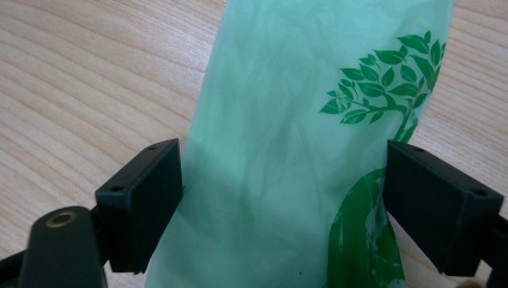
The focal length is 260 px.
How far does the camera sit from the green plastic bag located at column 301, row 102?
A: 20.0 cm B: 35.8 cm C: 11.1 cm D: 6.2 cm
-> C
